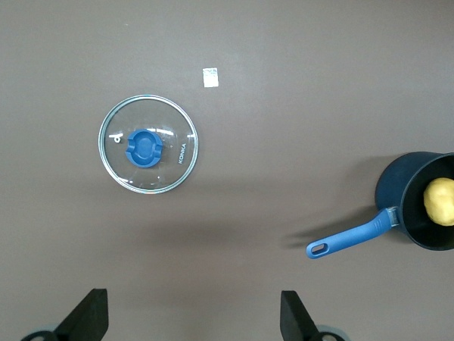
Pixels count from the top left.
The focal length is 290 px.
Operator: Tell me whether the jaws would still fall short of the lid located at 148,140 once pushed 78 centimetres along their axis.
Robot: no
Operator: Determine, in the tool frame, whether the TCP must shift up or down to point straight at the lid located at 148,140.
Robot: up
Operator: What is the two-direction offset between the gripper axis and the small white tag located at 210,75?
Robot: right: 0.004 metres, up: 0.219 metres
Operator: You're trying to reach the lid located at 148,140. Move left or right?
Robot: left
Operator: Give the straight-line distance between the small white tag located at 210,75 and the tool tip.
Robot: 0.417 metres
